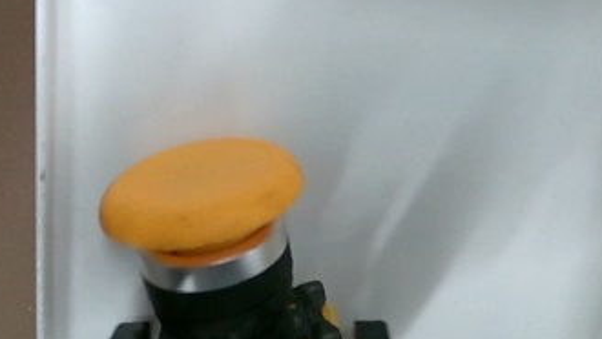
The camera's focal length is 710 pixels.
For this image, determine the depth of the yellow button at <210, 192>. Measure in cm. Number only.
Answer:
13.5
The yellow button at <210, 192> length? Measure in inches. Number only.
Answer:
1.5
